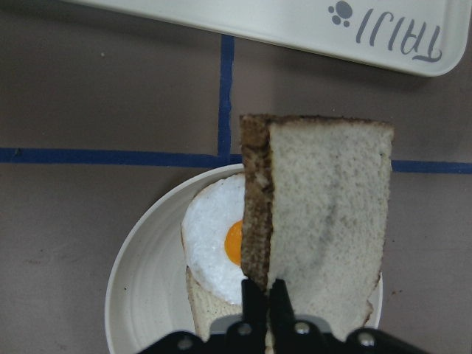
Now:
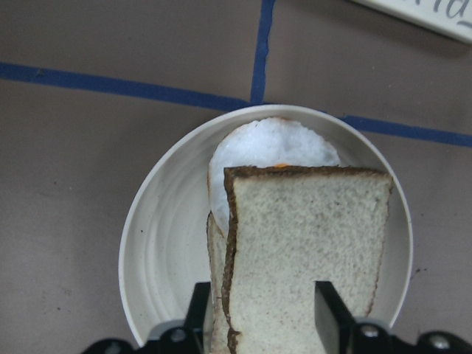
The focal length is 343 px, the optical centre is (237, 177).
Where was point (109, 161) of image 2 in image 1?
[90, 225]
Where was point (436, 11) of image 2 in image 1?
[390, 50]
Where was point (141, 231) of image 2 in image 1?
[125, 288]
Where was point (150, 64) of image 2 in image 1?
[120, 132]
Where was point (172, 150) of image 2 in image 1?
[145, 216]
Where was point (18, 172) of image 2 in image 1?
[7, 245]
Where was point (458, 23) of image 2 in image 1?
[413, 58]
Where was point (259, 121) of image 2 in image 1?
[224, 179]
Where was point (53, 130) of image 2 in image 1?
[35, 202]
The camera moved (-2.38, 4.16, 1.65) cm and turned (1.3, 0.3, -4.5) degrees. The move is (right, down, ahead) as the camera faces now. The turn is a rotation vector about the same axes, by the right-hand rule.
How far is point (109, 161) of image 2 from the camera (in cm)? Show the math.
Same point in image 1: (90, 225)
Lens distortion: small
Corrected for the turn = (90, 225) rotated by (-1.3, -0.3, 4.5) degrees = (84, 221)
Parallax in y = 221 - 161 = 60 px
Pixels from centre = 221 - 177 = 44 px
Depth = (focal length * move down - pixels from centre * move ahead) / parallax = (343 * 4.16 - 44 * 1.65) / 60 = (1426.88 - 72.6) / 60 = 1354.28 / 60 = 22.6 cm
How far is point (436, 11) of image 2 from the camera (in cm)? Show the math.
Same point in image 1: (390, 50)
Lens distortion: small
Corrected for the turn = (390, 50) rotated by (-1.3, -0.3, 4.5) degrees = (396, 71)
Parallax in y = 71 - 11 = 60 px
Pixels from centre = 71 - 177 = -106 px
Depth = (focal length * move down - pixels from centre * move ahead) / parallax = (343 * 4.16 - (-106) * 1.65) / 60 = (1426.88 - (-174.9)) / 60 = 1601.78 / 60 = 26.7 cm
